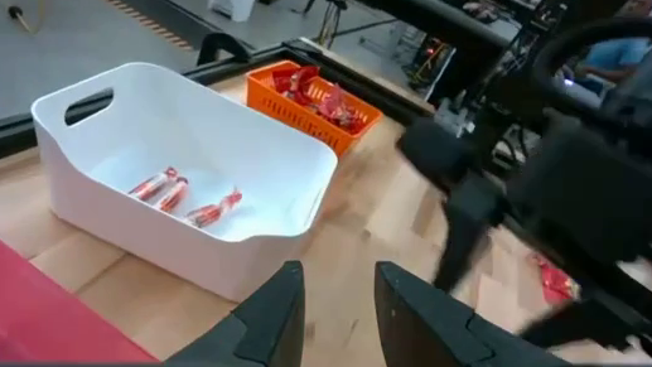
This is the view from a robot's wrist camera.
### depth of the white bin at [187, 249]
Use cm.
27.3

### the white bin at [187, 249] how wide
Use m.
0.194

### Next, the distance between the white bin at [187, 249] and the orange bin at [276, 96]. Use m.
0.251

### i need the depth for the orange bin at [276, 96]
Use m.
0.466

